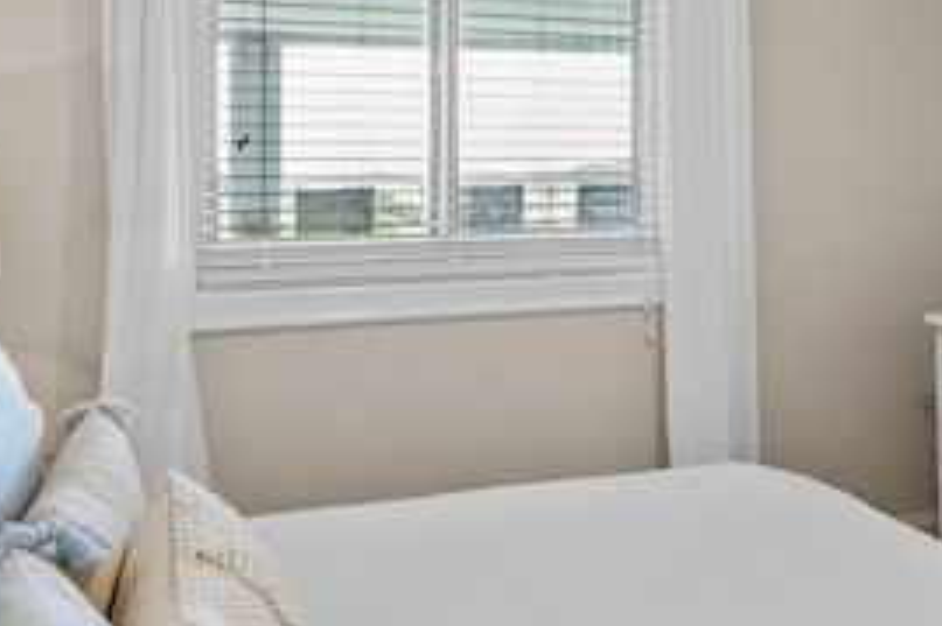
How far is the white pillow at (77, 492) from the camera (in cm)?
161.3
